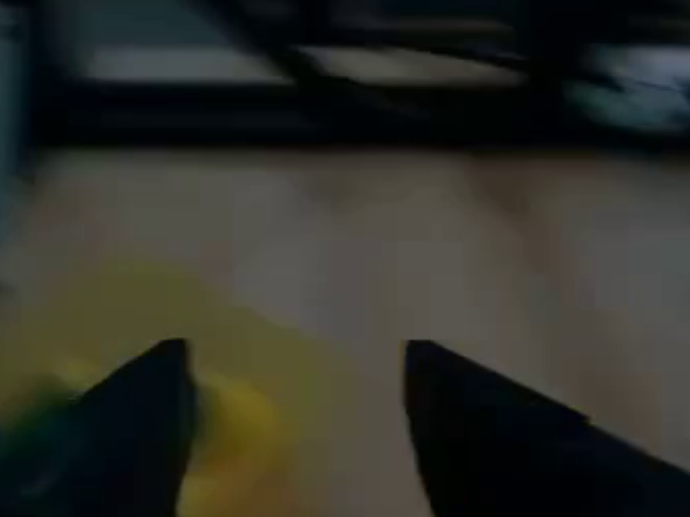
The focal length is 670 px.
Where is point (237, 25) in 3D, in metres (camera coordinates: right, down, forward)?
(-0.069, -0.149, 0.419)

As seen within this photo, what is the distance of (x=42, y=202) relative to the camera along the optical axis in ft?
1.33

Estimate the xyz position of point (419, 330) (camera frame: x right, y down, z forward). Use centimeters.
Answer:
(3.5, 3.6, 34.3)

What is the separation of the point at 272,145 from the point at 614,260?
0.749 ft

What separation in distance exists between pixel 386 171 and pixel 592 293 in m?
0.15

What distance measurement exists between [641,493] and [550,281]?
12.76 inches

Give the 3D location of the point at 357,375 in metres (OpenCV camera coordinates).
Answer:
(0.005, 0.054, 0.316)

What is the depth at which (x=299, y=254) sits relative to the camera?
38.4 centimetres

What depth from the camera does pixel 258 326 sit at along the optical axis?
9.92 inches

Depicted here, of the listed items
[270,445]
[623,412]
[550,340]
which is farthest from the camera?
[550,340]

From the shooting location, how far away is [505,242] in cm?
40.4

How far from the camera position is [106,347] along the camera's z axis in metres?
0.27

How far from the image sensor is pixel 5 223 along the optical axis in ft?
1.27

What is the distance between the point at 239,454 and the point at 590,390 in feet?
0.55

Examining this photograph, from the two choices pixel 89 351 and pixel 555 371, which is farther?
pixel 555 371

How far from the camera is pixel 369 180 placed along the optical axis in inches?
17.64

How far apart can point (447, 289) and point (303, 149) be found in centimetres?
16.5

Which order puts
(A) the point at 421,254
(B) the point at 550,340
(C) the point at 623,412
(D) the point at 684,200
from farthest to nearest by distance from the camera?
(D) the point at 684,200
(A) the point at 421,254
(B) the point at 550,340
(C) the point at 623,412

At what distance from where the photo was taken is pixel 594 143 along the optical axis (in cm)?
48.4

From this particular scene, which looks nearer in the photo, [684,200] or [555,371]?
[555,371]

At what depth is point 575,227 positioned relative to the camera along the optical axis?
1.372ft

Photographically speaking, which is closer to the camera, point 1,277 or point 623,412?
point 623,412

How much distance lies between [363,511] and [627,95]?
35.9cm
